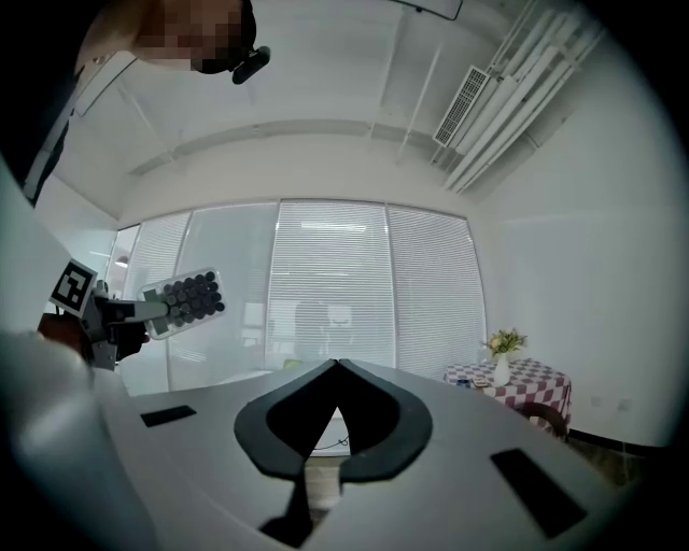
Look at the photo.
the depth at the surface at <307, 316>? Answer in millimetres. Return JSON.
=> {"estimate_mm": 1211}
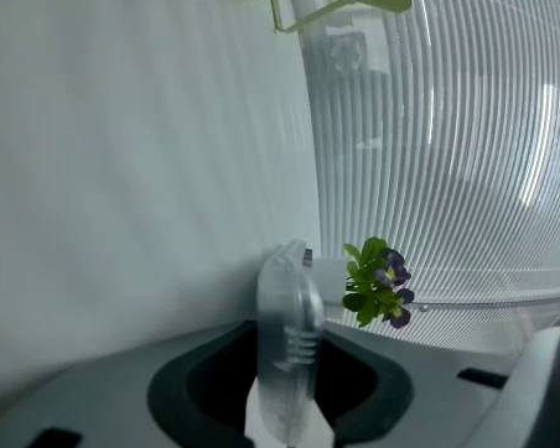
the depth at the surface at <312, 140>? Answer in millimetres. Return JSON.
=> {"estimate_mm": 397}
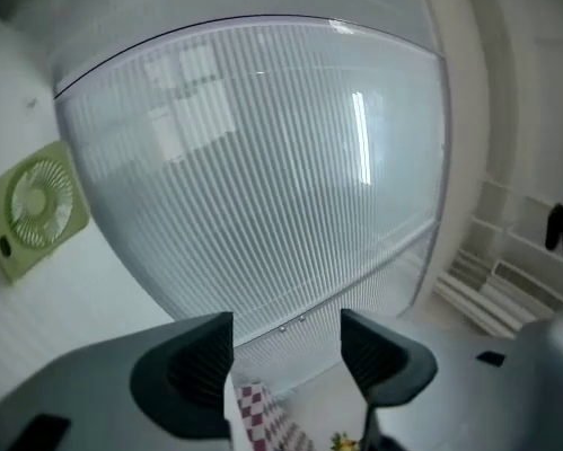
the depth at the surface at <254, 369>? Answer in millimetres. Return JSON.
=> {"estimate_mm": 809}
